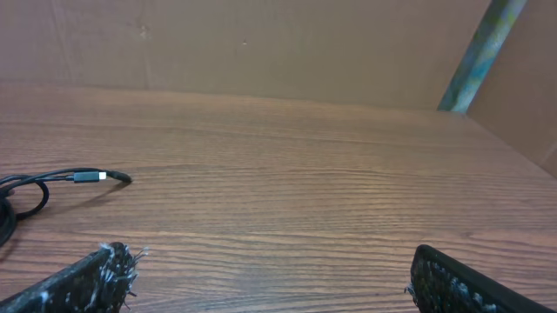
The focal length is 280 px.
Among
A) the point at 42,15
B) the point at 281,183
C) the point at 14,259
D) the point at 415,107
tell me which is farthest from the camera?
the point at 415,107

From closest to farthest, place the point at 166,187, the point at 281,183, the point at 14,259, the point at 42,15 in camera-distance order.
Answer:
the point at 14,259 → the point at 166,187 → the point at 281,183 → the point at 42,15

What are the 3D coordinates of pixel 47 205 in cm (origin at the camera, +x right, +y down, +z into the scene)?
(-25.4, 5.6, 31.0)

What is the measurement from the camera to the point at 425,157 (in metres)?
0.488

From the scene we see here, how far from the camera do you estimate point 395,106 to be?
0.666m

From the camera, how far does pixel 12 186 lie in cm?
29.8

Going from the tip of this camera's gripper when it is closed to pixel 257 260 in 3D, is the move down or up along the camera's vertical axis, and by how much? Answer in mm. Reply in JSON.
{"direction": "down", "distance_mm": 71}

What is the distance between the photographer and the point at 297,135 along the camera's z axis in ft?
1.639

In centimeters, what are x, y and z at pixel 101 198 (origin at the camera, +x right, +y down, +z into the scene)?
(-20.4, 5.1, 32.8)

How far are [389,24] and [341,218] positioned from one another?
43.0 cm

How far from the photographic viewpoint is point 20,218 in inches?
11.45

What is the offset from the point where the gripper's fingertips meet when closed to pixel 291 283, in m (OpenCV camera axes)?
(0.016, 0.088, 0.173)

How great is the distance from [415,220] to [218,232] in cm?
24.5

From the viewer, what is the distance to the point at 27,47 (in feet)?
1.734

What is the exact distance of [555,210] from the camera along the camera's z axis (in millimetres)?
407

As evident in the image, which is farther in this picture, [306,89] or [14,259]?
[306,89]

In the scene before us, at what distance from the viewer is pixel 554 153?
491 mm

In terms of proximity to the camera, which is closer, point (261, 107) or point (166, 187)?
point (166, 187)

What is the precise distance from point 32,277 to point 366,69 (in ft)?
2.046

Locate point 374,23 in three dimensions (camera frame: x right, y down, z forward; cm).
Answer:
(19.7, -26.4, 55.9)

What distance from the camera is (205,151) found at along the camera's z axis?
16.85 inches

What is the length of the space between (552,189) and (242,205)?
49.7 cm

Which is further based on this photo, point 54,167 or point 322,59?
point 322,59

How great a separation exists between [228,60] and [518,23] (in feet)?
1.924

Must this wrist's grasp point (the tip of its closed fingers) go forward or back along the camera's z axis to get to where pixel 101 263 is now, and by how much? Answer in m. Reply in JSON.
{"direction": "back", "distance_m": 0.018}

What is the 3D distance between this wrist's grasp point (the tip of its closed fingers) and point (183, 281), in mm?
200

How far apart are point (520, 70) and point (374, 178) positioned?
416 millimetres
